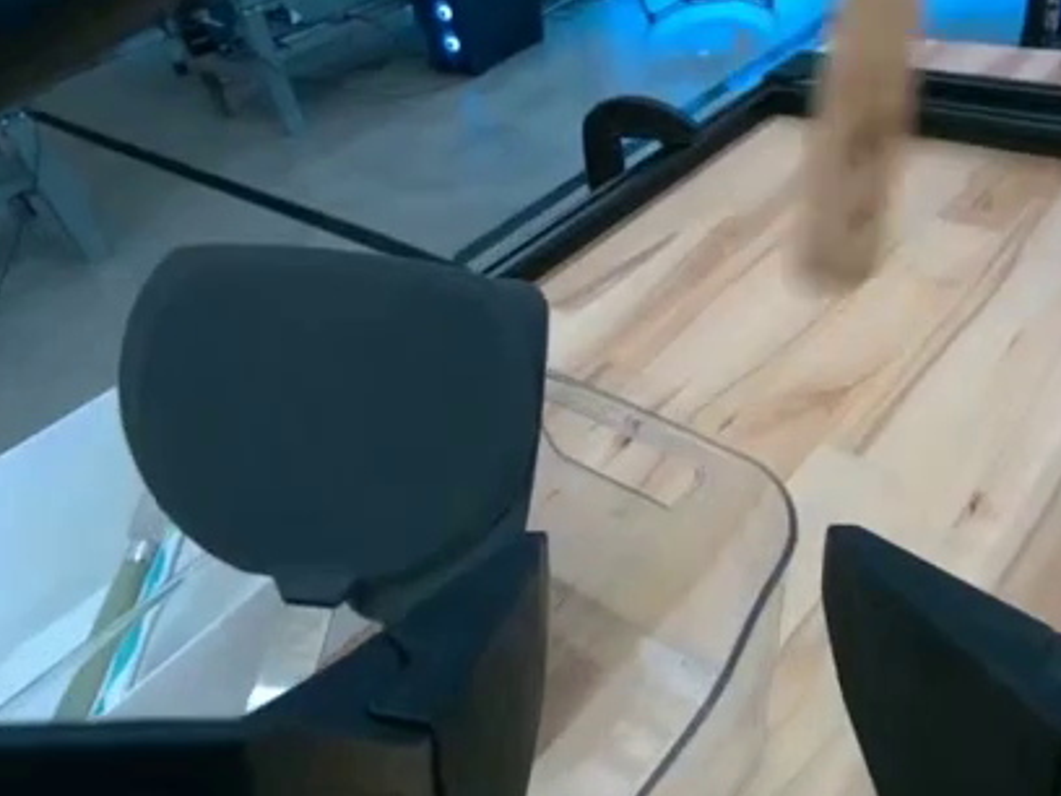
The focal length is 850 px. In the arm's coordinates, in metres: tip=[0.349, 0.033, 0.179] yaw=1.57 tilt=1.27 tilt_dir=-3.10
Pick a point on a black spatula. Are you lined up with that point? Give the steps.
Black spatula: pixel (323, 425)
Going straight down, the gripper lands: below the picture
Gap right in the picture ≈ -0.113 m
Gap up in the picture ≈ 0.132 m
Picture right, in the arm's axes = (cos(yaw), sin(yaw)) = (cos(1.57), sin(1.57)) = (0.001, 1.000)
Picture up, in the arm's axes = (-sin(yaw), cos(yaw)) = (-1.000, 0.001)
Move = gap right × picture right + gap up × picture up = -0.113 × (0.001, 1.000) + 0.132 × (-1.000, 0.001) = (-0.132, -0.113) m
New position = tip + move = (0.349, 0.033) + (-0.132, -0.113) = (0.217, -0.080) m
Distance to move = √((-0.132)² + (-0.113)²) = 0.174 m
Lined up (within 0.02 m)? 0.174 ≥ 0.02, so no
